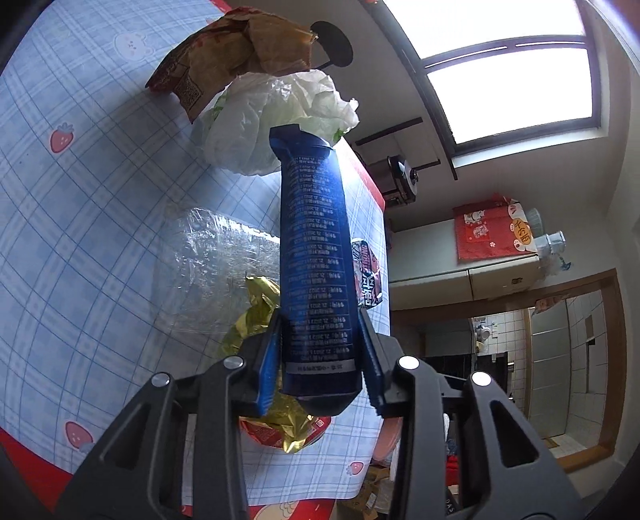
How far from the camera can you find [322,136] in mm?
205

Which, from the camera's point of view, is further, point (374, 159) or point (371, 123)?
point (374, 159)

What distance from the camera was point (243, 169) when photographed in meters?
0.218

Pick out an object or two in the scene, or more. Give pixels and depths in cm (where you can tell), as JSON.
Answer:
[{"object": "checked plastic tablecloth", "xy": [80, 224]}, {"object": "flat blue pack", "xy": [314, 256], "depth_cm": 11.4}]

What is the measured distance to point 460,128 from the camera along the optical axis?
126.9cm

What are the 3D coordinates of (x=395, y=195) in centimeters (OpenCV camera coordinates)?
(38.2, -30.8, 118.4)

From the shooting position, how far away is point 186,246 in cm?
17.4

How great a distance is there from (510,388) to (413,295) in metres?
2.643

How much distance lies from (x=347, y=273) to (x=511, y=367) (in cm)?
390.6

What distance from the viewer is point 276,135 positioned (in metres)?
0.150

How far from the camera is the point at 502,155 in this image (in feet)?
3.894

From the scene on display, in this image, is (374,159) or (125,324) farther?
(374,159)

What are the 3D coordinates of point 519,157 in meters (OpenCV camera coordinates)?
(1.319, -0.656, 1.128)

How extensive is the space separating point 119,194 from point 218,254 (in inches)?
4.10

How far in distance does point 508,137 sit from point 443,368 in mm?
2827

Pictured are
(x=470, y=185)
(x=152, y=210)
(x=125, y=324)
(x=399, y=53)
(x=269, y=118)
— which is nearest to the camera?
(x=125, y=324)

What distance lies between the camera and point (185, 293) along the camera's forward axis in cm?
17.1

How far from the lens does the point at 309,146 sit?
145 millimetres
